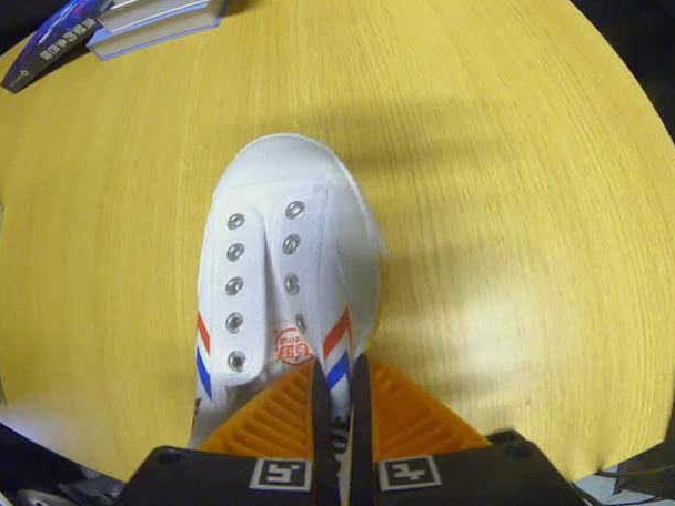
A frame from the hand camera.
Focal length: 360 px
Which is farther away in this picture, pixel column 255, row 6 or the white shoe @ column 288, row 249?
Answer: Pixel column 255, row 6
What's the z-distance of pixel column 305, row 471 from the camera?
Answer: 0.072 m
Where along the depth axis is the wooden bench @ column 513, row 171, counting from the camera?
Answer: 0.201 m
Could you work out the distance between the wooden bench @ column 513, row 171 and the white shoe @ column 288, row 249?
Answer: 0.149 m
Could you estimate how much farther pixel column 542, row 39 is from the camera than pixel column 344, row 401?
Answer: 0.092 m
Depth reading at pixel column 295, row 335?
Answer: 0.146 m
